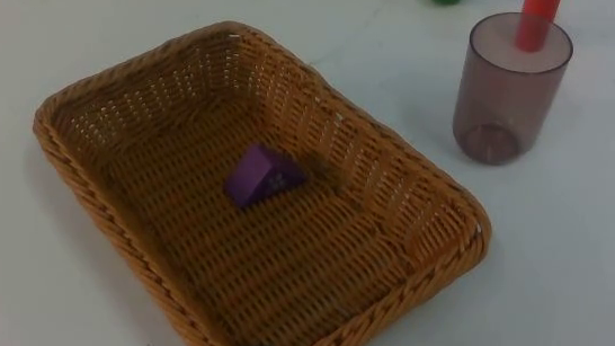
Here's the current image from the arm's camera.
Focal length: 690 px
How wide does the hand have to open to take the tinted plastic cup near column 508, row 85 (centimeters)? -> 6.8 cm or so.
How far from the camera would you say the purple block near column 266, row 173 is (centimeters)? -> The depth is 51.0 cm.
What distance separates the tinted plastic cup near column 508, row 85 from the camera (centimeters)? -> The camera is 48.6 cm from the tinted plastic cup near column 508, row 85.
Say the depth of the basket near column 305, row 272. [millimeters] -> I'd say 482 mm.
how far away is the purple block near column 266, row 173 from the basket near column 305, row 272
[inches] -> I get 3.2 in.
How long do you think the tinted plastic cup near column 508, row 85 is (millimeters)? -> I'd put the tinted plastic cup near column 508, row 85 at 113 mm.
